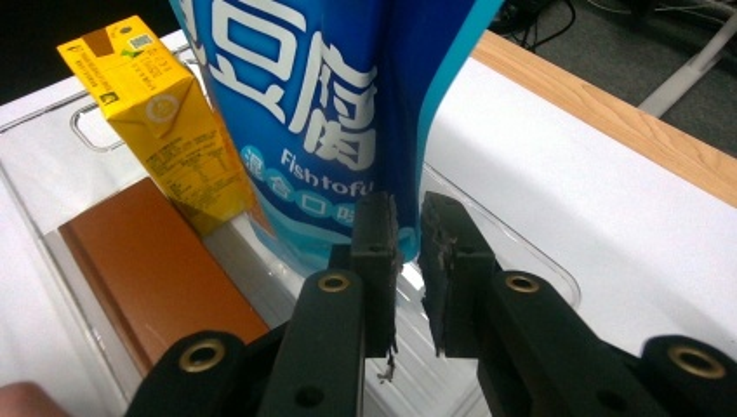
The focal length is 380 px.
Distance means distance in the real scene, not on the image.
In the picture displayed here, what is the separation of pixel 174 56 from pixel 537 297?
18.2 cm

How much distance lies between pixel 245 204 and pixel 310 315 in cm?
19.2

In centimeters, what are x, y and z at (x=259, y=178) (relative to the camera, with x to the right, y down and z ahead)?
(-4.3, -1.2, 15.1)

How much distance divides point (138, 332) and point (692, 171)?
1.320 ft

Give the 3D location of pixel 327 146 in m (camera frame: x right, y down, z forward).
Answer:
(-0.012, -0.019, 0.117)

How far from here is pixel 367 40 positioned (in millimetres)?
88

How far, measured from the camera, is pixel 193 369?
0.180 ft

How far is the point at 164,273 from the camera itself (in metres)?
0.17

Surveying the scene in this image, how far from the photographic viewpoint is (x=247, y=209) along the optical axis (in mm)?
233

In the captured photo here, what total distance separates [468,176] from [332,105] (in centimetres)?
19.4

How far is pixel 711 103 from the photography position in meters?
1.24

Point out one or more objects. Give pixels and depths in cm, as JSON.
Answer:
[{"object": "pouch", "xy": [348, 113], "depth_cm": 10.5}]

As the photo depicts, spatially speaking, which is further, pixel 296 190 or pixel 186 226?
pixel 186 226

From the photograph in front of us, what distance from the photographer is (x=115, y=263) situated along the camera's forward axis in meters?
0.17

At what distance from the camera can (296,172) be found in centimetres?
13.2

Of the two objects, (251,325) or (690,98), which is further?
(690,98)

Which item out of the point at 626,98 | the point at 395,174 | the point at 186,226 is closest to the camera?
the point at 395,174

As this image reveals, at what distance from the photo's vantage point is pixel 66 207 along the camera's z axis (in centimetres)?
26.0
